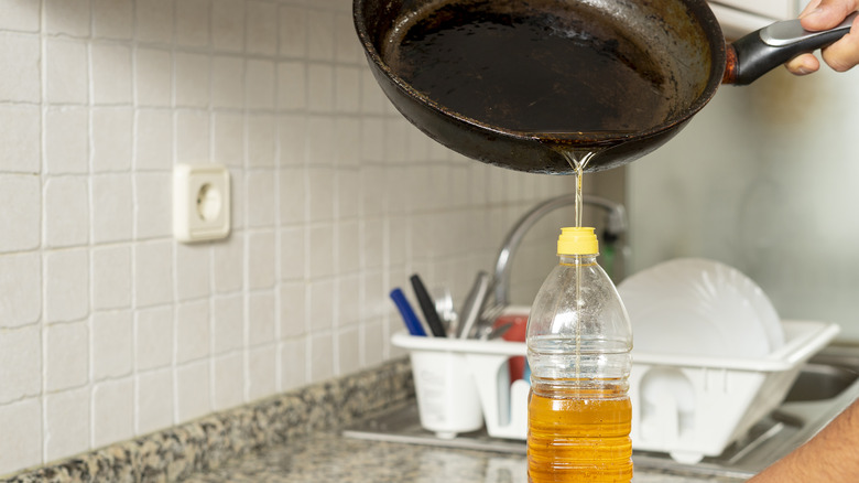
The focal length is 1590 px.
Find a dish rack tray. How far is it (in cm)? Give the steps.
Pixel: (656, 389)
Edges: (419, 386), (785, 393)
Size in pixels = sqrt((785 - 419)^2 + (393 - 386)^2) = 366 px
Physical size: about 40.2 cm
Depth = focal length * physical size / size in pixels = 1590 * 40.2 / 366 = 174.6 cm
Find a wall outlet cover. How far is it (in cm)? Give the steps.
Pixel: (200, 202)
Edges: (200, 240), (202, 164)
Size in pixels = sqrt((202 - 200)^2 + (240 - 164)^2) = 76 px
Physical size: about 8.2 cm
Depth = focal length * physical size / size in pixels = 1590 * 8.2 / 76 = 171.6 cm
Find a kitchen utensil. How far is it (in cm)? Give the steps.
Pixel: (475, 303)
Edges: (463, 337), (485, 271)
Size in pixels = sqrt((485 - 463)^2 + (337 - 271)^2) = 70 px
Physical size: about 8.3 cm
Depth = focal length * physical size / size in pixels = 1590 * 8.3 / 70 = 188.5 cm
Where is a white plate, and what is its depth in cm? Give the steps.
Pixel: (699, 311)
Edges: (620, 293), (781, 326)
Size in pixels = sqrt((781 - 620)^2 + (326 - 293)^2) = 164 px
Physical size: about 19.3 cm
Depth = focal length * physical size / size in pixels = 1590 * 19.3 / 164 = 187.1 cm
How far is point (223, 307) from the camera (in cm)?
174.9
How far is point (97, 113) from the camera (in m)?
1.580
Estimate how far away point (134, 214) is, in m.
1.627
